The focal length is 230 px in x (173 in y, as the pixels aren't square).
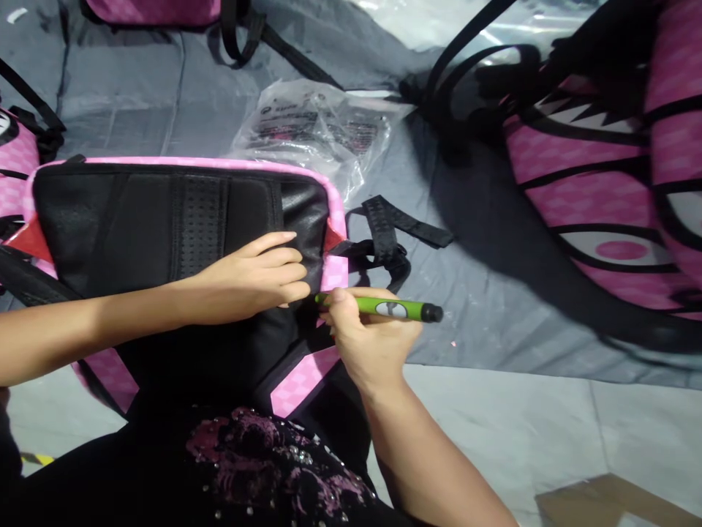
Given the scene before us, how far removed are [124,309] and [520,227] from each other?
547 millimetres

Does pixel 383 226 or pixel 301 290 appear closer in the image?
pixel 301 290

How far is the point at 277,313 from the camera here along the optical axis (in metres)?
0.270

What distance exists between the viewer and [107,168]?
0.125m

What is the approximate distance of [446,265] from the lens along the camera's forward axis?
44.1 cm

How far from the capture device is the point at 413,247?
1.412 ft

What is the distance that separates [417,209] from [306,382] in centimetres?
36.6

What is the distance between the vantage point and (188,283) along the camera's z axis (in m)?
0.170

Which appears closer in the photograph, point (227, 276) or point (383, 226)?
point (227, 276)

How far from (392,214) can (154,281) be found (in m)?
0.363

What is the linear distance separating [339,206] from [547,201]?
12.58 inches

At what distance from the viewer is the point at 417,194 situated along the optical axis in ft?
1.491

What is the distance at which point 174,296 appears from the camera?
15.8cm

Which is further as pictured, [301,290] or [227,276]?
[301,290]

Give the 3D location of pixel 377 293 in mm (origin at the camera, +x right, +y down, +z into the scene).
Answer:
(21, 36, 248)

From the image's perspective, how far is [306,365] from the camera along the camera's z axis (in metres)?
0.283

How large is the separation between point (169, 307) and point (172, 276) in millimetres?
68

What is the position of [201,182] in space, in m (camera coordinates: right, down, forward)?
(-0.119, -0.096, 0.171)

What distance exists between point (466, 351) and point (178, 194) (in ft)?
1.462

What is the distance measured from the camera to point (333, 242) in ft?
0.882

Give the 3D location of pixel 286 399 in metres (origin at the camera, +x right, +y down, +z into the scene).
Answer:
(-0.071, 0.219, 0.277)
